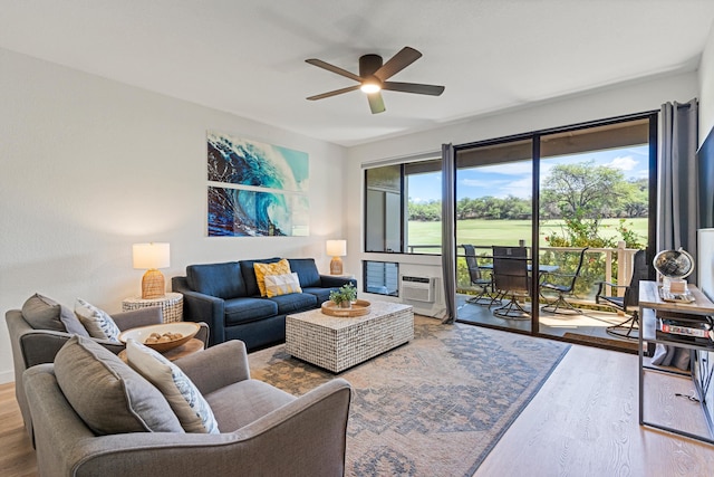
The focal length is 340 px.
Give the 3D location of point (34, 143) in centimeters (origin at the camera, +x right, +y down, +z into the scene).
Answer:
(-279, -82, 297)

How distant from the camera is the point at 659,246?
3188 mm

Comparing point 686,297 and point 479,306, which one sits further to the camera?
point 479,306

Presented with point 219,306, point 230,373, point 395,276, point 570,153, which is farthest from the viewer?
point 395,276

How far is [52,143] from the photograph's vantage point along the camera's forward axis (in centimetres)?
307

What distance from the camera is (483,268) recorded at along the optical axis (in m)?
4.89

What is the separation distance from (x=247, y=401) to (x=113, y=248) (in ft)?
8.89

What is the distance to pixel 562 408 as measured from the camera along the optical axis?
2.43m

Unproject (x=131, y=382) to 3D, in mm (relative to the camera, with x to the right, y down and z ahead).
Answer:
(-637, 406, 969)

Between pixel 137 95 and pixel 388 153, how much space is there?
11.2 feet

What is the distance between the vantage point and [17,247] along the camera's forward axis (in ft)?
9.51

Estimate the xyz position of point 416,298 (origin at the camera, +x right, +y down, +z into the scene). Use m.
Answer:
(0.91, 0.91, 5.21)

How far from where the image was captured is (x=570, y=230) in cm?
462

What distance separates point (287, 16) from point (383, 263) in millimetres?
4057

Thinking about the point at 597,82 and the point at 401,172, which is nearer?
the point at 597,82

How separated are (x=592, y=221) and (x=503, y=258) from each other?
1.25m

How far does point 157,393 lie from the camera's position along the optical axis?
3.50ft

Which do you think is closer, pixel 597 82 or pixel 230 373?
pixel 230 373

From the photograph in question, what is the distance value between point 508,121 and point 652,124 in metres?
1.40

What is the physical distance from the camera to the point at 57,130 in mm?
3090

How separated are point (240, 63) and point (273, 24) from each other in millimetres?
719

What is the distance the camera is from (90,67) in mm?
3150

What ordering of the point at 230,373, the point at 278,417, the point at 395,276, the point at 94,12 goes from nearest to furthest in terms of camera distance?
the point at 278,417, the point at 230,373, the point at 94,12, the point at 395,276
